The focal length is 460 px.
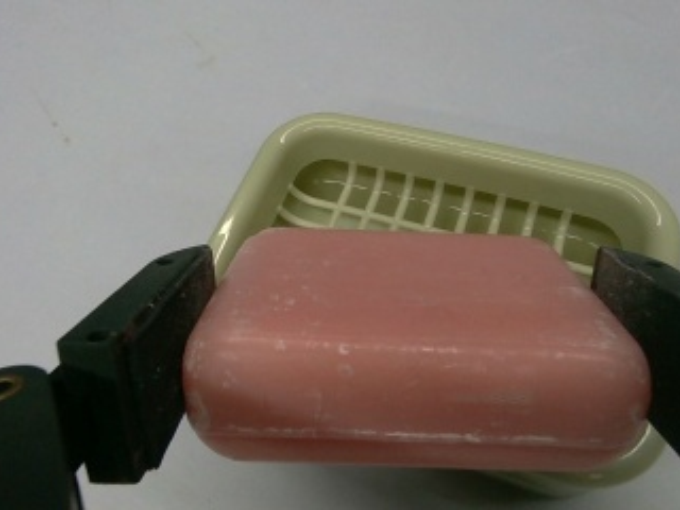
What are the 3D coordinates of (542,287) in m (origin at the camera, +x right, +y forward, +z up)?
(0.038, 0.084, -0.006)

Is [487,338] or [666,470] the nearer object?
[487,338]

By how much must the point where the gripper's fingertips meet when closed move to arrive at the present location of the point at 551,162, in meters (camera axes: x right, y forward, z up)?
(0.047, 0.019, 0.035)

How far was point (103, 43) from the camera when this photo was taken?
237 mm

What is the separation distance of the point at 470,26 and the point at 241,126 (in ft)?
0.375

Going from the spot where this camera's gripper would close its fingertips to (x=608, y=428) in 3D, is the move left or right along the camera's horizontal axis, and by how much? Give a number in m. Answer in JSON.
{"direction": "right", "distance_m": 0.027}

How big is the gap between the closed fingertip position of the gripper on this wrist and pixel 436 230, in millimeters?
39

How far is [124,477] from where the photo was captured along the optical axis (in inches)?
2.68

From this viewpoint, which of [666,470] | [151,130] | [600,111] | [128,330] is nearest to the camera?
[128,330]

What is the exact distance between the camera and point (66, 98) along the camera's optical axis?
8.67 inches

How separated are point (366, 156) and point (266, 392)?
0.318 ft

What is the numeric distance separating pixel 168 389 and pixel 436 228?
0.098 meters

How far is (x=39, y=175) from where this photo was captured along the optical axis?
19.9 centimetres

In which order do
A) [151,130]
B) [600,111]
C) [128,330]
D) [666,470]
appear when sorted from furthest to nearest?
[151,130] → [600,111] → [666,470] → [128,330]

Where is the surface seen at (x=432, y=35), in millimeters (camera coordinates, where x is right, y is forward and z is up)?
(43, 210, 101)

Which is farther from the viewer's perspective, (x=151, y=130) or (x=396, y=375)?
(x=151, y=130)

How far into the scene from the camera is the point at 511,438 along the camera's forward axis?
0.227 feet

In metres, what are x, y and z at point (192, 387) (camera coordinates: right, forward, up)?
(-0.023, 0.073, -0.021)

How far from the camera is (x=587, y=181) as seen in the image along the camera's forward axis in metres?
0.127

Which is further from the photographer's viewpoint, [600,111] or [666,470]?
[600,111]

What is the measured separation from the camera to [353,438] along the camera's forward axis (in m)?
0.071

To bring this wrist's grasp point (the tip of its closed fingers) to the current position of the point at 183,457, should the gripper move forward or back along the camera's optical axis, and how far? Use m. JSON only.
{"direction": "forward", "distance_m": 0.025}

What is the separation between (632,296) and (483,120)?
0.119 meters

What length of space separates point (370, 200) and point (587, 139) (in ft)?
0.296

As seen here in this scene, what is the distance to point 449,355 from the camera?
0.069 m

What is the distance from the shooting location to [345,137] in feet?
0.484

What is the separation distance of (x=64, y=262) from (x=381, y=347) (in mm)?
152
